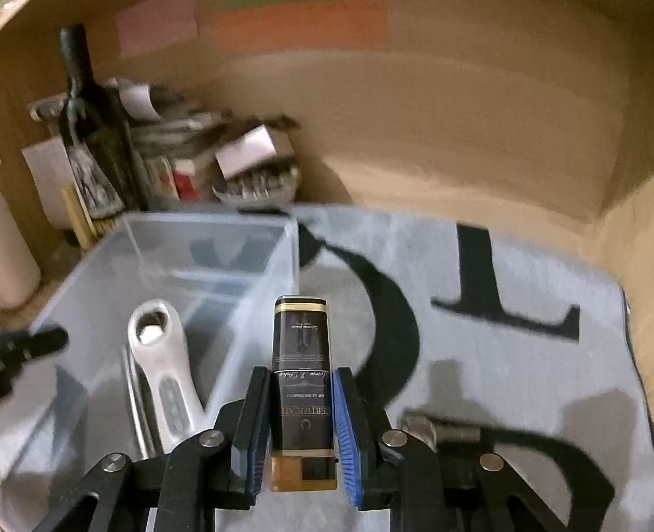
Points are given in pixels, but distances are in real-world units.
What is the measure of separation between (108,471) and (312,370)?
8.3cm

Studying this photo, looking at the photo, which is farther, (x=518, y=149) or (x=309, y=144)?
(x=309, y=144)

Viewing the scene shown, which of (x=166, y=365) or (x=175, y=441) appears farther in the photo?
(x=166, y=365)

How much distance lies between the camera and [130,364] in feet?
0.647

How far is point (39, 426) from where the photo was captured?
0.500ft

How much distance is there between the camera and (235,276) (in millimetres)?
274

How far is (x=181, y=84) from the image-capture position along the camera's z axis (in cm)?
37.1

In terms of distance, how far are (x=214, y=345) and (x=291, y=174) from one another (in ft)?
0.731

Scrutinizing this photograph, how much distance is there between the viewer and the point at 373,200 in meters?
0.421

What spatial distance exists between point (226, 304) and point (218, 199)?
15.3cm

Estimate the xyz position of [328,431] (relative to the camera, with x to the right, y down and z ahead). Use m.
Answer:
(0.001, 0.058, 0.103)

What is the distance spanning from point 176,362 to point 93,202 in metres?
0.219

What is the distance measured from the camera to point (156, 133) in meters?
0.308

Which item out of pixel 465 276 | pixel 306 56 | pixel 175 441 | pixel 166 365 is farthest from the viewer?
pixel 306 56

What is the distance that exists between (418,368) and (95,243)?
43.0 centimetres

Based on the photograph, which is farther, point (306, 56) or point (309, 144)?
point (309, 144)

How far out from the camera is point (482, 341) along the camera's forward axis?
24.1 cm

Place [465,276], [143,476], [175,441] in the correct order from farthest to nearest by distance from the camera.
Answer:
[465,276], [175,441], [143,476]

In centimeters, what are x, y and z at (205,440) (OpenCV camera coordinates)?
(-3.1, 4.5, 7.0)

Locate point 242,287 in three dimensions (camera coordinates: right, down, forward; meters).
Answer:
(-0.076, 0.019, 0.281)

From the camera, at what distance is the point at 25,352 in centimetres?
12.3

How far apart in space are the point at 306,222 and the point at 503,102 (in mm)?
279

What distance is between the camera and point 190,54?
0.338 meters
